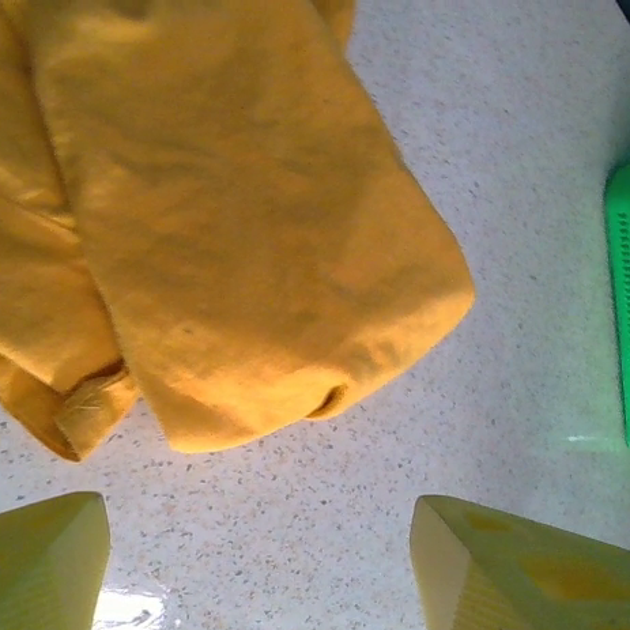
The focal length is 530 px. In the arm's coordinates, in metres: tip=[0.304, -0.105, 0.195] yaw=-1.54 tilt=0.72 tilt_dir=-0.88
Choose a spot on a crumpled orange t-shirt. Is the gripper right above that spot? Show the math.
Crumpled orange t-shirt: pixel (225, 231)
Going straight down, the gripper lands at: (45, 387)
Error right in the image ~ 0.071 m
Error up in the image ~ 0.068 m
Image right, in the arm's axes = (cos(yaw), sin(yaw)) = (cos(-1.54), sin(-1.54)) = (0.031, -1.000)
Image up, in the arm's axes = (-sin(yaw), cos(yaw)) = (1.000, 0.031)
Move = error right * image right + error up * image up = 0.071 * (0.031, -1.000) + 0.068 * (1.000, 0.031) = (0.070, -0.069) m
New position = tip + move = (0.304, -0.105) + (0.070, -0.069) = (0.374, -0.174) m
Distance to move = sqrt(0.070**2 + (-0.069)**2) = 0.098 m
Lined up (within 0.02 m)? 0.098 >= 0.02, so no
